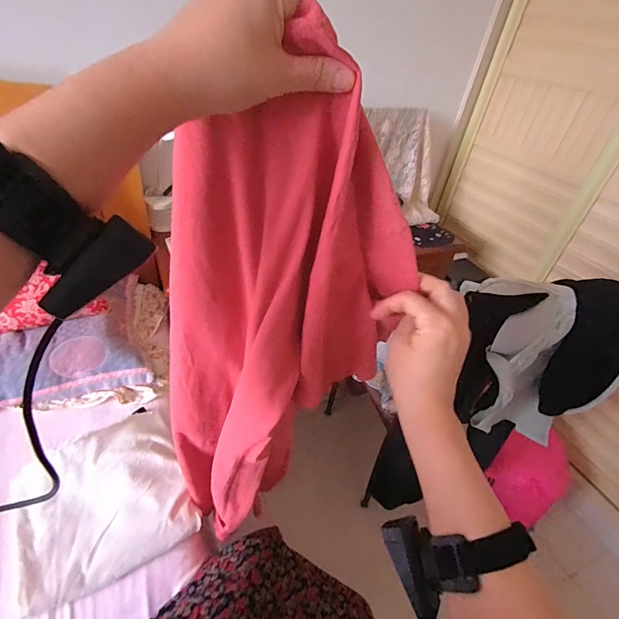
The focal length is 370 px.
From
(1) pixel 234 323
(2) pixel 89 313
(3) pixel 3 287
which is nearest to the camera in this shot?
(3) pixel 3 287

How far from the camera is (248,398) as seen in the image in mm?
394

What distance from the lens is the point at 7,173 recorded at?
16.9 centimetres

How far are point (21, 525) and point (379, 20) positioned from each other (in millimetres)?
1577

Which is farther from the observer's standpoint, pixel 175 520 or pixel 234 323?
pixel 175 520

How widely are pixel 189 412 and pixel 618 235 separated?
137.2 cm

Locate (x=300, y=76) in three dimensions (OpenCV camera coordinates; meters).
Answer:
(-0.006, -0.155, 0.244)

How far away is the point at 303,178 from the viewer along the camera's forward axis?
0.288m

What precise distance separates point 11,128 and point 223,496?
0.552 m

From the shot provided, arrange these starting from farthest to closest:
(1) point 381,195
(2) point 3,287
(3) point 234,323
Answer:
1. (3) point 234,323
2. (1) point 381,195
3. (2) point 3,287

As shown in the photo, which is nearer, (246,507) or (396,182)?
(246,507)

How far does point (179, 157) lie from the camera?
0.293 metres

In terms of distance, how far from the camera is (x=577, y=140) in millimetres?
1239

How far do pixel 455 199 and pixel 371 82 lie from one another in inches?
27.34

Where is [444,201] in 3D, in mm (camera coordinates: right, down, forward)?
(635, -513, 1771)

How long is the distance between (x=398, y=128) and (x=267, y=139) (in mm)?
1241

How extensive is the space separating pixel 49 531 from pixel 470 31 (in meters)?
1.843

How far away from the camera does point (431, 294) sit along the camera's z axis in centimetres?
36.0

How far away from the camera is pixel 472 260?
1.707 m

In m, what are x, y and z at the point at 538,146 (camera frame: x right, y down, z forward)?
(0.827, -0.594, 1.368)

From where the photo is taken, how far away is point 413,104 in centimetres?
140.9

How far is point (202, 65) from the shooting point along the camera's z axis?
0.671 feet

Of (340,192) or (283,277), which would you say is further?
(283,277)
